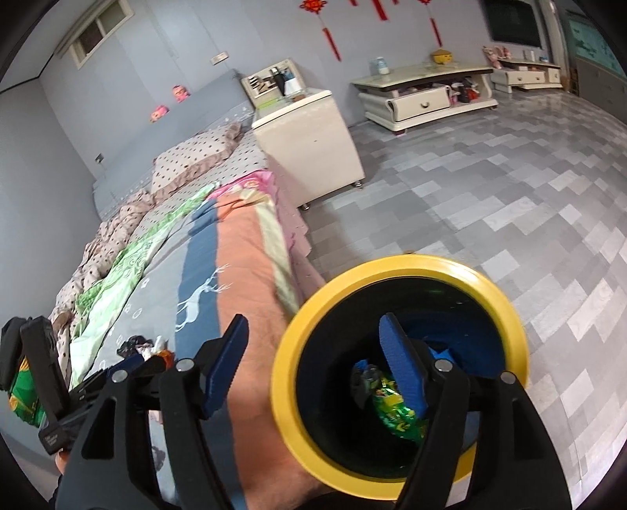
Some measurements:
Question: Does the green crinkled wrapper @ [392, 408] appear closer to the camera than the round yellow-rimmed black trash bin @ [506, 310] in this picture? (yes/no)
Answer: No.

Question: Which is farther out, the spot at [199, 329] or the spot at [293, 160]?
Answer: The spot at [293, 160].

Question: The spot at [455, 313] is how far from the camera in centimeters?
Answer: 27.5 centimeters.

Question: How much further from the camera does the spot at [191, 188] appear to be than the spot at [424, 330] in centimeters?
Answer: 104.8 centimeters.

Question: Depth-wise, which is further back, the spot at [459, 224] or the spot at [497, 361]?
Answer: The spot at [459, 224].

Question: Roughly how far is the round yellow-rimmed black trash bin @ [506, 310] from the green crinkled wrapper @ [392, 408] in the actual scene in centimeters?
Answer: 24.7 centimeters.

